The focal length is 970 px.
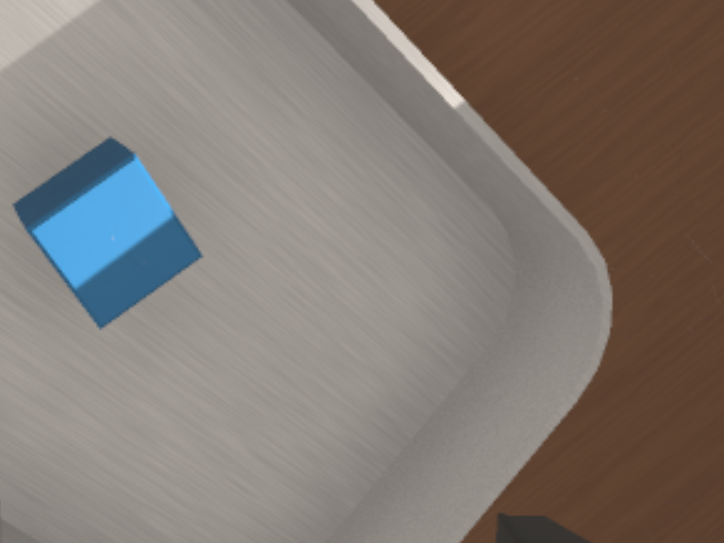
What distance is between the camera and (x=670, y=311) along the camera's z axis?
404mm

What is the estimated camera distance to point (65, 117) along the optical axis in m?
0.279

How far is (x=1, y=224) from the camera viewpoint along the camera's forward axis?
0.279 m

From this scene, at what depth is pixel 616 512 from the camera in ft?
1.383

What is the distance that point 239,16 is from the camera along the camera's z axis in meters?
0.294

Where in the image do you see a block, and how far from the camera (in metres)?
(107, 231), 0.258 metres

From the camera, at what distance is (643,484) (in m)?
0.424
